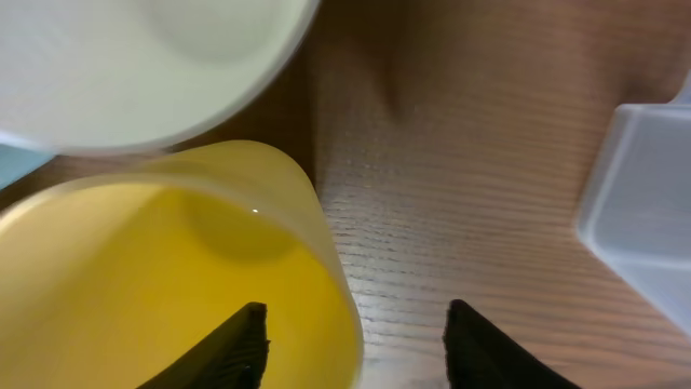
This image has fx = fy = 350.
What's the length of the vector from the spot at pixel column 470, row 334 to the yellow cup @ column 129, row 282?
9.8 centimetres
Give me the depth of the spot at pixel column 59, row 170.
13.7 centimetres
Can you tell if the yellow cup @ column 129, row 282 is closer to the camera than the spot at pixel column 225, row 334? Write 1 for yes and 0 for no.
0
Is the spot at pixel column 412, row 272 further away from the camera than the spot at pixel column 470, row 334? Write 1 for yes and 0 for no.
1
